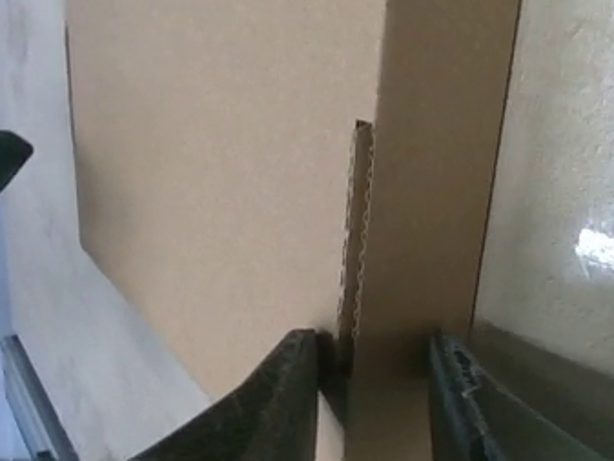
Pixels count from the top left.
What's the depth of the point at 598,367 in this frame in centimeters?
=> 12.3 cm
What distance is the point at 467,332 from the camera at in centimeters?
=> 15.1 cm
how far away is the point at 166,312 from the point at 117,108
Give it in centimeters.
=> 7.5 cm
